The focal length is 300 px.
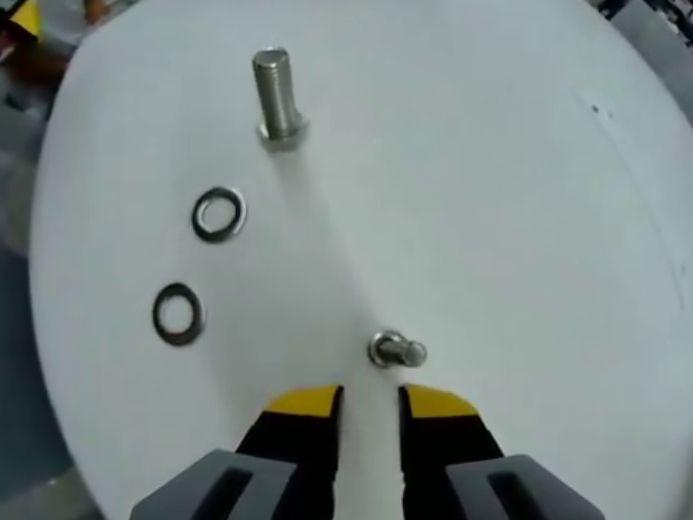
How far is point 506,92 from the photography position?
0.21 metres

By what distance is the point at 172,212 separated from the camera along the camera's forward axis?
0.17 metres

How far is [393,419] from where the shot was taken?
5.59 inches

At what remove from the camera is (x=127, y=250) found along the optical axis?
15.7 cm

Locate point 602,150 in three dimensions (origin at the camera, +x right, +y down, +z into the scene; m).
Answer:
(0.250, -0.107, 0.205)

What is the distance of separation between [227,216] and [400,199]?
0.332 ft

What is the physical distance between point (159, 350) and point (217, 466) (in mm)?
117

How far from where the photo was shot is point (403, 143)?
0.18m

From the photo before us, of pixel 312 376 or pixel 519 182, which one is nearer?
pixel 312 376

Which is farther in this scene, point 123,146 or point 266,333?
point 123,146

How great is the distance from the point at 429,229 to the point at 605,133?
0.26 metres

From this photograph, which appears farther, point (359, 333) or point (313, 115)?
point (313, 115)

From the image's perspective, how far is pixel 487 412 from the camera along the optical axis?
144 millimetres

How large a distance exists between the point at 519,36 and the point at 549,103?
125mm

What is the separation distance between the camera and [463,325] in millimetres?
157

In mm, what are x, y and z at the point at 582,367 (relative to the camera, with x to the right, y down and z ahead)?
(159, 75, 151)

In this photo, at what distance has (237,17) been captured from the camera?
0.731 ft
